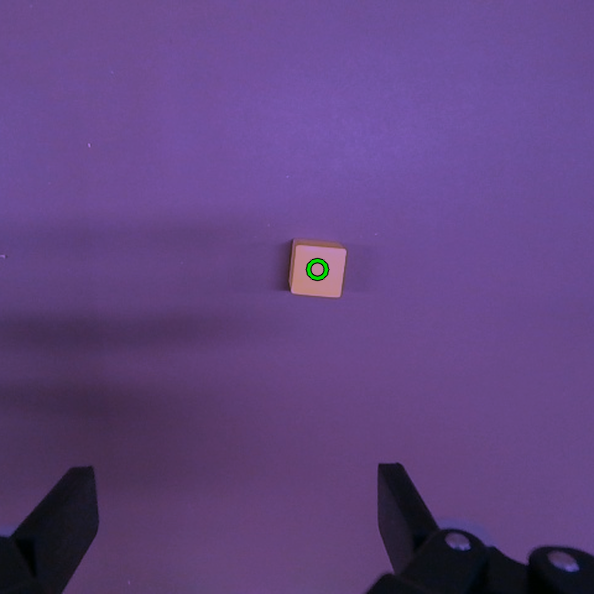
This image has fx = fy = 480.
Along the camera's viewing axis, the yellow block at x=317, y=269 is four hundred eighty-one millimetres out.
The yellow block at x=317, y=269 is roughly fifty-seven millimetres across.
